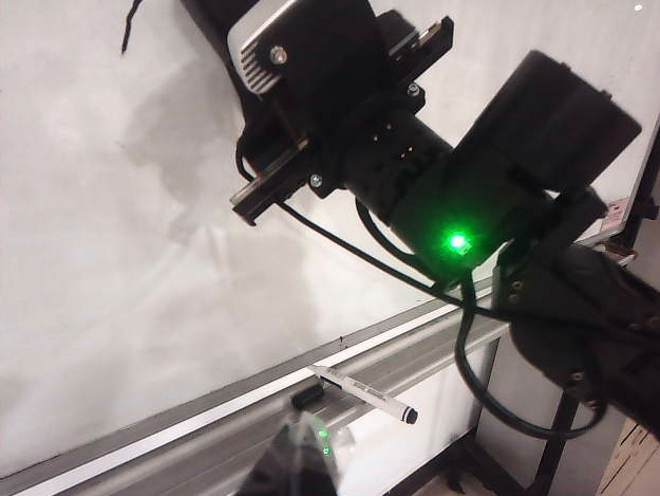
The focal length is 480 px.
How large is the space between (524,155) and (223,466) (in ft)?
1.172

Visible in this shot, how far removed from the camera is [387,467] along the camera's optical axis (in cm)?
139.8

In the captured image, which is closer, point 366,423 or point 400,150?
point 400,150

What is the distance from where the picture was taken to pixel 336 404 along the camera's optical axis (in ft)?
1.608

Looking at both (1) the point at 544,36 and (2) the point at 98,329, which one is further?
(1) the point at 544,36

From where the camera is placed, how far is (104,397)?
0.377 metres

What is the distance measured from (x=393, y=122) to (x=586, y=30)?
1.699 ft

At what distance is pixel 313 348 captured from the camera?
0.519 m

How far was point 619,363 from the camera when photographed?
0.221 m

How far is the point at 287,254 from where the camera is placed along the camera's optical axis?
44.2 cm

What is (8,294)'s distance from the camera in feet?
1.003

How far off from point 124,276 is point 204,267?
0.062 m

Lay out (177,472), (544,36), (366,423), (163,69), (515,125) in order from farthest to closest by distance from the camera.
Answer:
1. (366,423)
2. (544,36)
3. (177,472)
4. (163,69)
5. (515,125)

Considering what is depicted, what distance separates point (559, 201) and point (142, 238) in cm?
27.3

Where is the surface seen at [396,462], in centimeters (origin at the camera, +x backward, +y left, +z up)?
(-142.3, -19.7, -63.5)

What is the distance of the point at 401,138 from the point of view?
0.245 metres

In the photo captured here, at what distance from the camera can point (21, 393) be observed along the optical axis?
334 millimetres

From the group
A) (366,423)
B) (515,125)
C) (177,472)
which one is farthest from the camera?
(366,423)

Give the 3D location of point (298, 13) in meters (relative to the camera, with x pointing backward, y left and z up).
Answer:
(-0.194, 0.013, 0.094)

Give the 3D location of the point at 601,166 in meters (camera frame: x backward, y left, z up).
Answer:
(-0.206, -0.117, 0.035)

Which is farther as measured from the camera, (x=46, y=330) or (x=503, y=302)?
(x=46, y=330)

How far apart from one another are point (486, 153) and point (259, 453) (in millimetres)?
341

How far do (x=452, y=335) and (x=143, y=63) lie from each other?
0.467 metres
